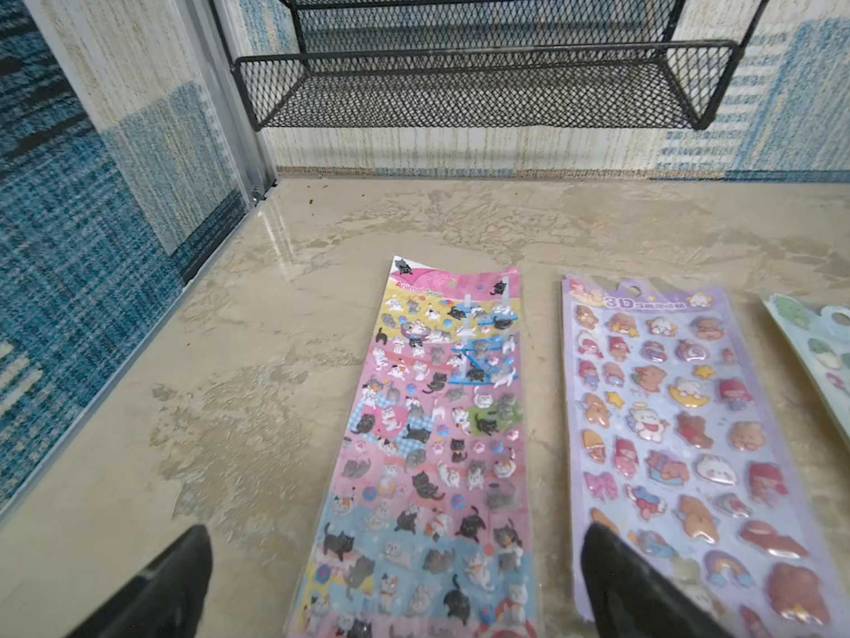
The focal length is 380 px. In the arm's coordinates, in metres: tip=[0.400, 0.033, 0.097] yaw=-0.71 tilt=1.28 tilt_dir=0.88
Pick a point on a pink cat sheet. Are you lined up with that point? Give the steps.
Pink cat sheet: pixel (418, 580)
Spot straight below the gripper: (414, 611)
Offset right in the picture ≈ 0.002 m
Offset up in the picture ≈ 0.010 m
Picture right, in the arm's axes = (cos(yaw), sin(yaw)) = (cos(-0.71), sin(-0.71)) = (0.758, -0.652)
Picture up, in the arm's axes = (-sin(yaw), cos(yaw)) = (0.652, 0.758)
Move = offset right × picture right + offset up × picture up = 0.002 × (0.758, -0.652) + 0.010 × (0.652, 0.758) = (0.008, 0.006) m
New position = tip + move = (0.400, 0.033) + (0.008, 0.006) = (0.408, 0.039) m
Distance to move = √(0.008² + 0.006²) = 0.010 m
Lined up (within 0.02 m)? 0.010 < 0.02, so yes
